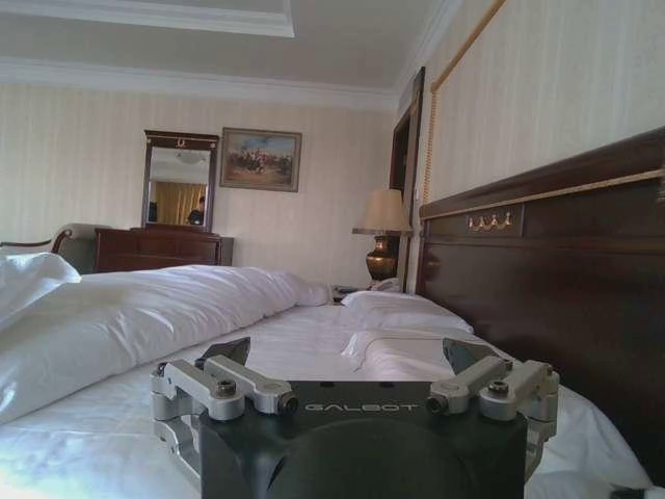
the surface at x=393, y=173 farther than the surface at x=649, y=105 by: 3.16 metres.
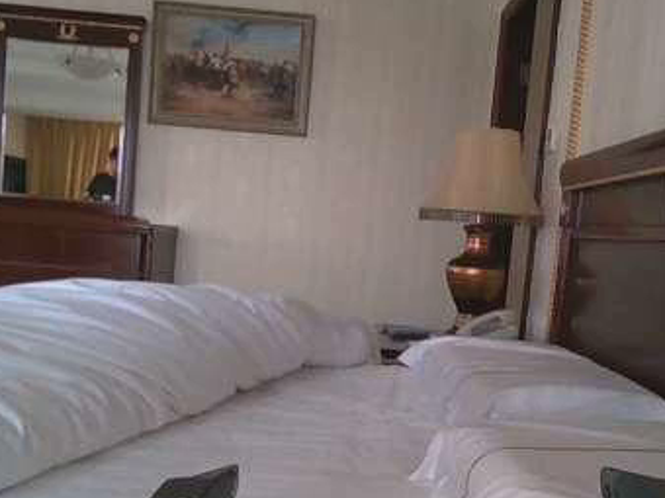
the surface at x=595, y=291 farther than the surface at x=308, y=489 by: 0.81 metres.
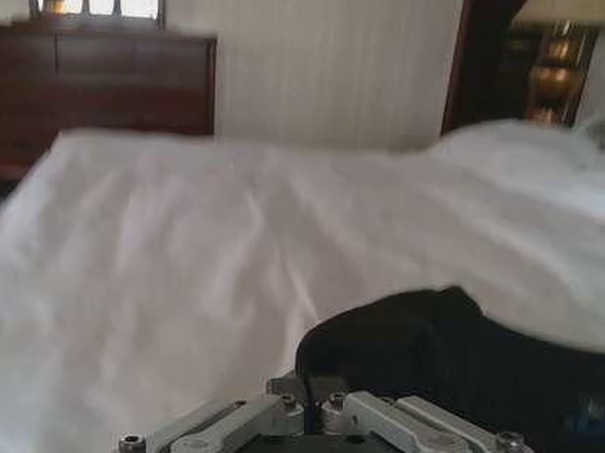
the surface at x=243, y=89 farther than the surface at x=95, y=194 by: 2.35 metres.
